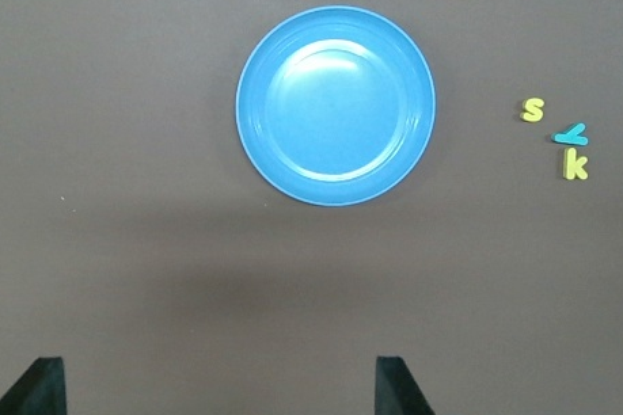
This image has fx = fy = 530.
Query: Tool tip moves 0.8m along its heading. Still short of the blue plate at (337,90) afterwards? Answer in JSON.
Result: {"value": false}
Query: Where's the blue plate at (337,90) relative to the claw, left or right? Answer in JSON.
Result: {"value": "right"}
